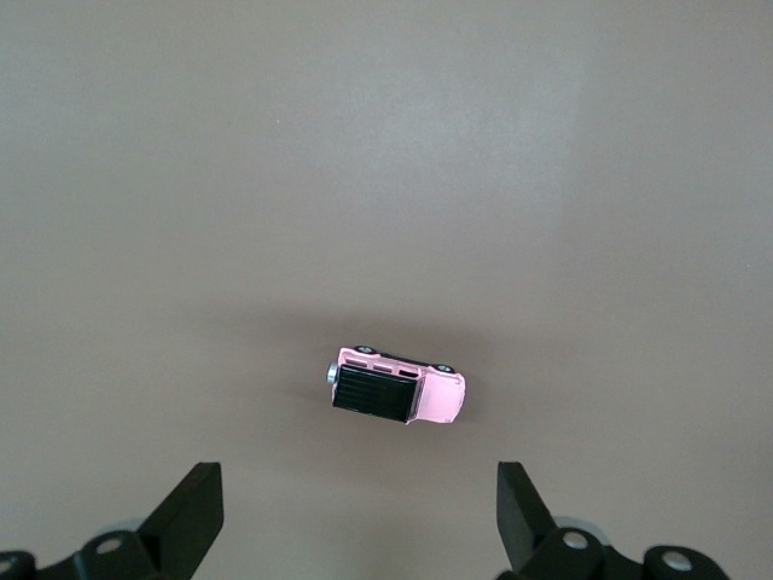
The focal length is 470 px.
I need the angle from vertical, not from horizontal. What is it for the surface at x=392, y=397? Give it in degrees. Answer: 89°
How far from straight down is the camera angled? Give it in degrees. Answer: 10°
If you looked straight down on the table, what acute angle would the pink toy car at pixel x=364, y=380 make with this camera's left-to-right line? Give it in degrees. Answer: 13°
